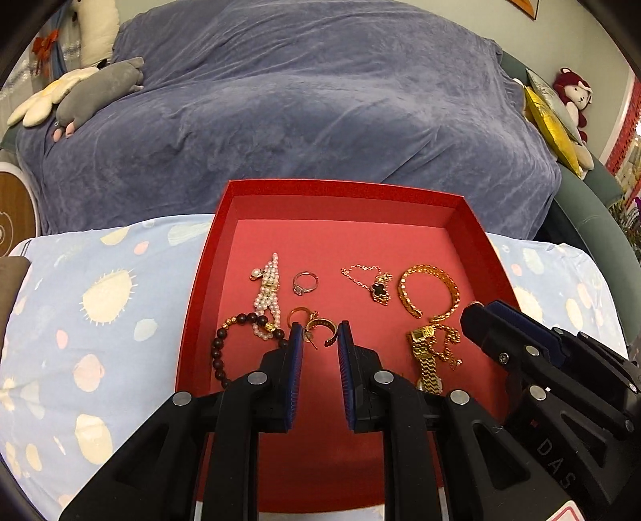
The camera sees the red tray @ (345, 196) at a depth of 22.7 cm.
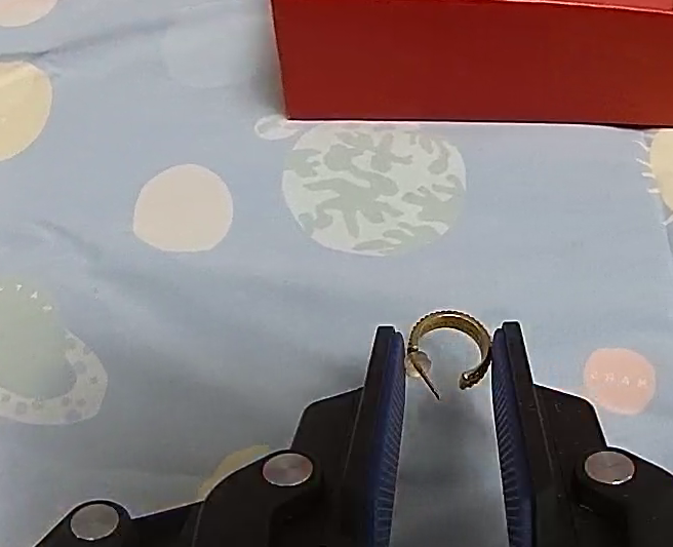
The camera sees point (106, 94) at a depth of 19.8 cm.
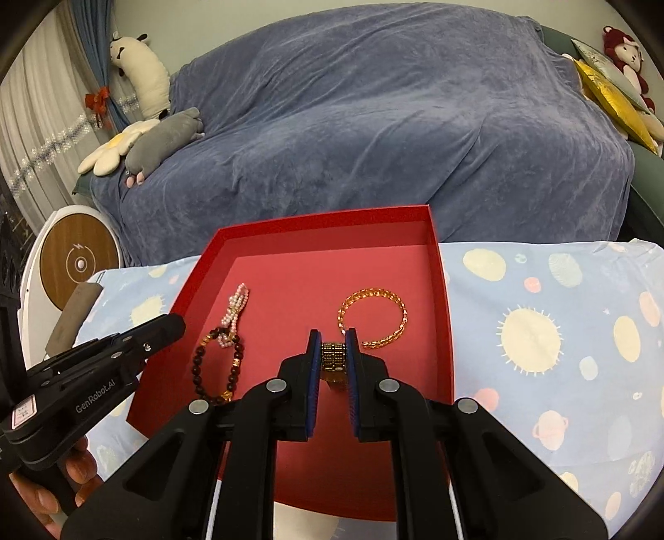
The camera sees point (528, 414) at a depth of 12.2 cm.
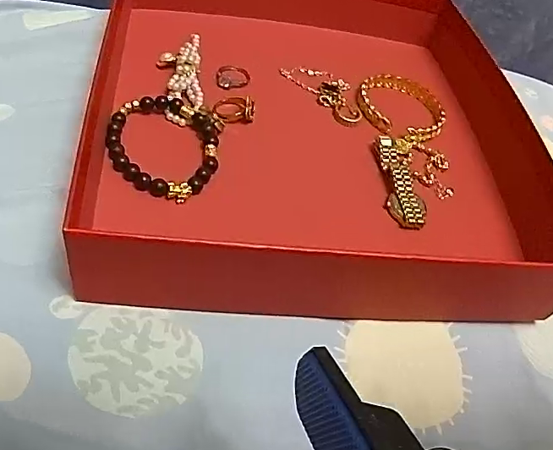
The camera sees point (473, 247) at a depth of 27.3 cm.
